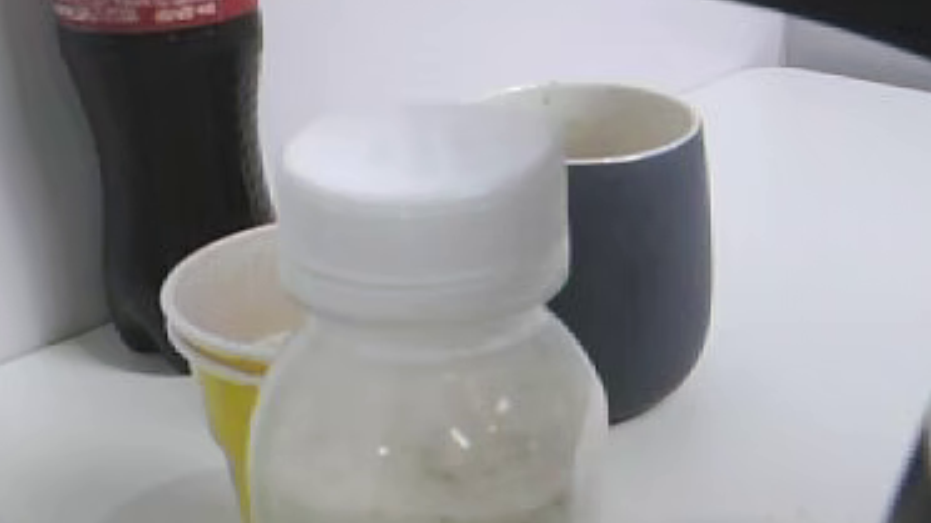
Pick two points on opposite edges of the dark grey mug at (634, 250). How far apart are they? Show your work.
True span ≈ 10.3 cm
Opposite edges: (595, 84), (669, 393)
Span in pixels = √((669 − 595)² + (393 − 84)²) = 318 px
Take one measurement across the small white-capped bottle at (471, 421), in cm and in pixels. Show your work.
True span ≈ 5.2 cm
Opposite edges: (252, 440), (604, 411)
Span in pixels = √((604 − 252)² + (440 − 411)²) = 353 px
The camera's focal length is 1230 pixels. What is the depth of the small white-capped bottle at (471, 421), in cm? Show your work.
Depth = focal length × true span ÷ span in pixels = 1230 × 5.2 ÷ 353 = 18.1 cm
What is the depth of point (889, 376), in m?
0.39
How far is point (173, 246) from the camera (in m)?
0.40
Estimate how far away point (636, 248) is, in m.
0.35
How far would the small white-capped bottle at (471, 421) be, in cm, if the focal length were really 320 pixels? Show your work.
Depth = focal length × true span ÷ span in pixels = 320 × 5.2 ÷ 353 = 4.7 cm
